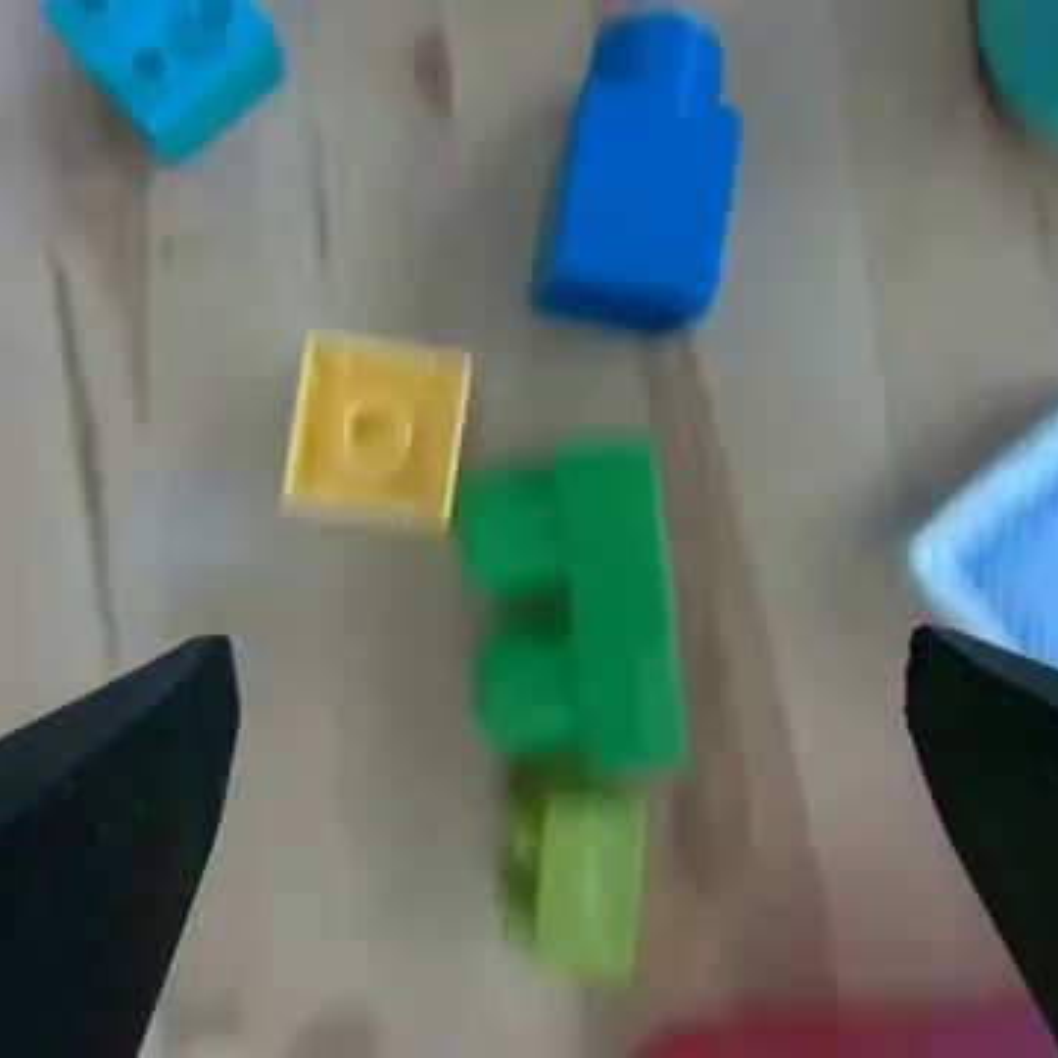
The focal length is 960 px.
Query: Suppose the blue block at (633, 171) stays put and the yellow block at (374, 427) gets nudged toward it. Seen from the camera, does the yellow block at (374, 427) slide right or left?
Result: right
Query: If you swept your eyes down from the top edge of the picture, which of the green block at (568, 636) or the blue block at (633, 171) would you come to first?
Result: the blue block
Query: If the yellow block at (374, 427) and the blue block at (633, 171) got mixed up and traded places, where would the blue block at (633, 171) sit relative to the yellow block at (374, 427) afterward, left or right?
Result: left
